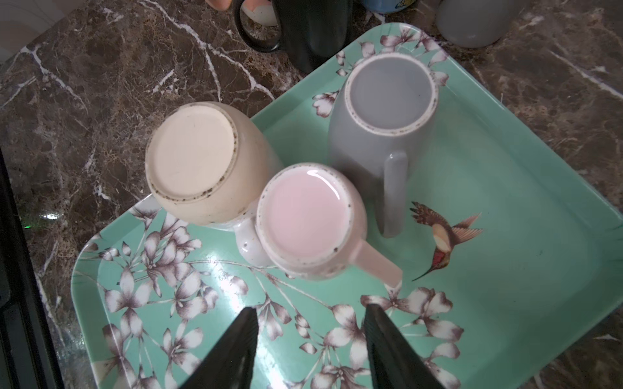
To line the gripper up with the pink mug near (303, 219) in its own frame, it must move 1.0 in up.
To face the grey mug near (387, 97) head-on, the arm should shift in its camera frame up.
Centering the tool tip on the cream mug near (192, 158) calls for a sideways translation of 3.1 in to the left.
From the hand camera's perspective, the cream mug near (192, 158) is offset from the gripper centerline by 1.7 in up.
The lateral correction needed for the grey mug near (387, 97) is to the right.
